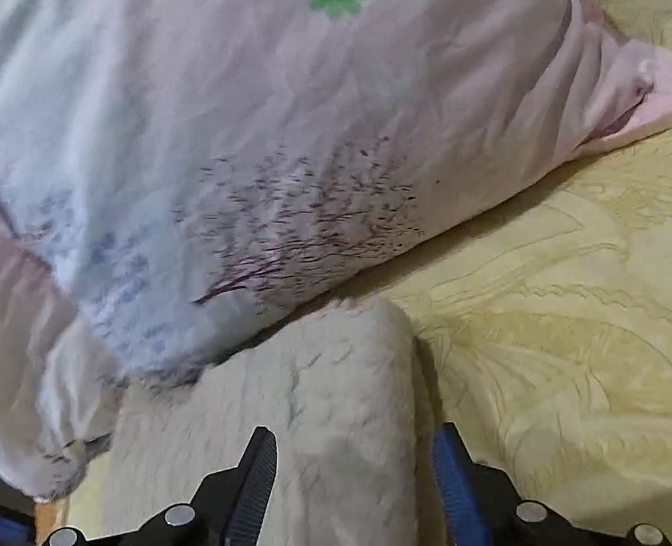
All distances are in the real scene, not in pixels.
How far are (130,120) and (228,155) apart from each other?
0.182 ft

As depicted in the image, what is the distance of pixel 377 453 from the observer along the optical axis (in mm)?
116

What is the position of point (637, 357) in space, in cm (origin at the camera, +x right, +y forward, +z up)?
(10.8, 11.6, -2.6)

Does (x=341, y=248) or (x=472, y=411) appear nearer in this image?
(x=472, y=411)

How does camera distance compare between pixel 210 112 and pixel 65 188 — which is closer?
pixel 210 112

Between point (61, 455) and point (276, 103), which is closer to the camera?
point (276, 103)

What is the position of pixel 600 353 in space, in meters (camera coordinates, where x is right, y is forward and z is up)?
(0.098, 0.127, -0.027)

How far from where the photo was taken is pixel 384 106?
0.15 meters

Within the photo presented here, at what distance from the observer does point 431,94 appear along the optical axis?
150mm

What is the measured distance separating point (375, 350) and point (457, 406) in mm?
47

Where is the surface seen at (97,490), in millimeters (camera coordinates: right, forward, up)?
(-271, 351, -228)

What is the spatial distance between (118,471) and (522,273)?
0.30 metres

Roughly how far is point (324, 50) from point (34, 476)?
0.61m

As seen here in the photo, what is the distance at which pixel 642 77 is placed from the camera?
15.5cm

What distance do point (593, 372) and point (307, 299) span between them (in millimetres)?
157

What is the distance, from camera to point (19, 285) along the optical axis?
0.964 ft

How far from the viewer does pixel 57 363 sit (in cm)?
32.7

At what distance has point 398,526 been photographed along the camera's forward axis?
0.10 m

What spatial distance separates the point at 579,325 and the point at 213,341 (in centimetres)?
20.6

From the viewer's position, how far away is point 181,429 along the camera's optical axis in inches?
9.00

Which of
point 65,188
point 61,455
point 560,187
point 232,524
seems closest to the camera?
point 232,524

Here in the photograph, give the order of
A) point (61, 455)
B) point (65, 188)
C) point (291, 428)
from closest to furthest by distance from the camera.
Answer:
point (291, 428) < point (65, 188) < point (61, 455)

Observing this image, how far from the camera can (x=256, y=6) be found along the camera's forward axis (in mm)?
140
